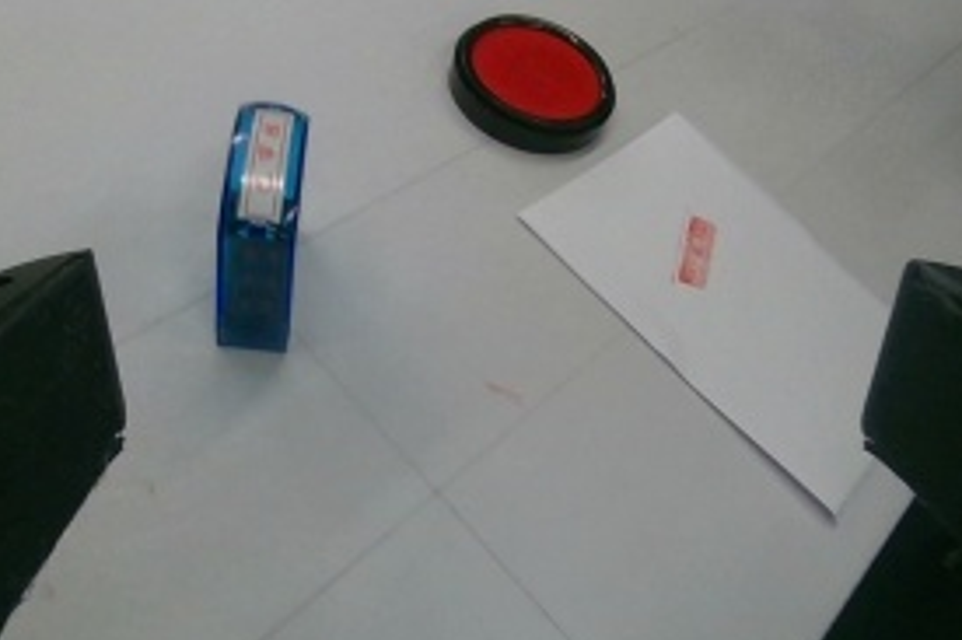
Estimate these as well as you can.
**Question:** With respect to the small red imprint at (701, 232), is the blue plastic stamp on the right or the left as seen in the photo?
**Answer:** left

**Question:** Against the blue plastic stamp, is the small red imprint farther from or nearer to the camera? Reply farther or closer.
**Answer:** farther

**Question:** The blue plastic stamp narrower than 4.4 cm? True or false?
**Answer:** true

